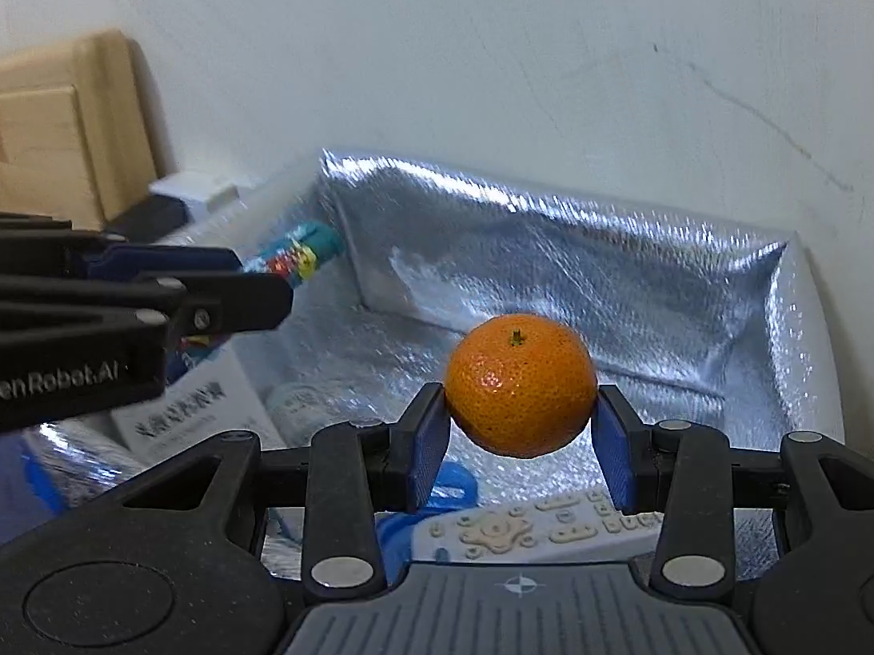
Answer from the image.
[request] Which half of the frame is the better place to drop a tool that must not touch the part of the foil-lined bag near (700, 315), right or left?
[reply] left
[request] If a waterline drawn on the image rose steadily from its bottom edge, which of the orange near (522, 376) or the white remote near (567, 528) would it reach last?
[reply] the orange
